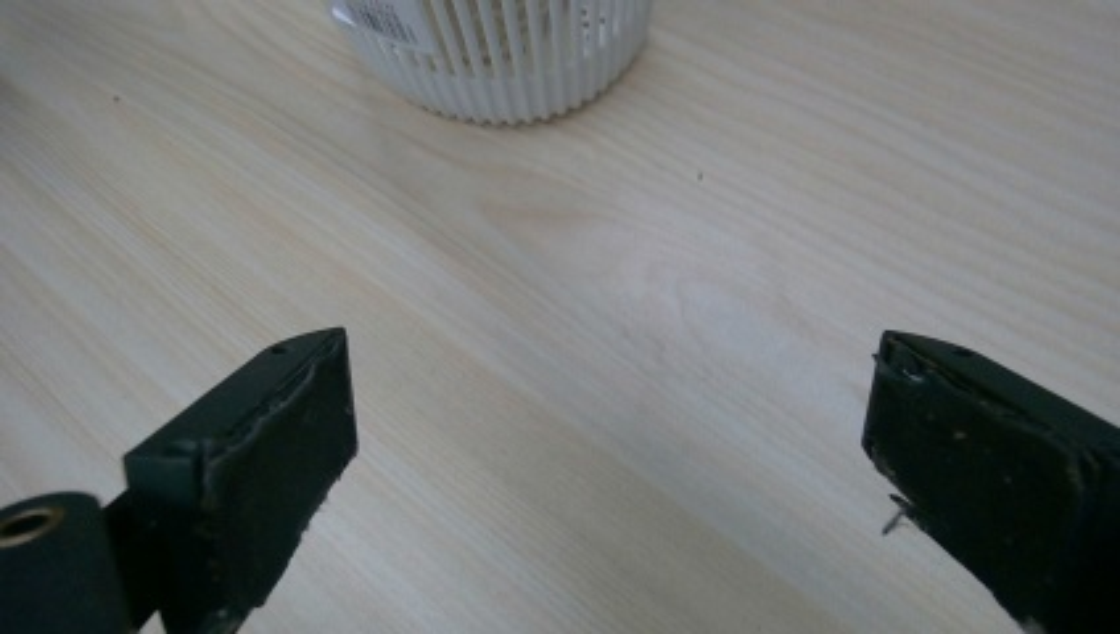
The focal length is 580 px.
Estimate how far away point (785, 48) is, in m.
0.263
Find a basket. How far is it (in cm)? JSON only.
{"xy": [495, 59], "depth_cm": 22.0}
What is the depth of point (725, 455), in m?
0.197
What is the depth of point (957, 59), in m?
0.255
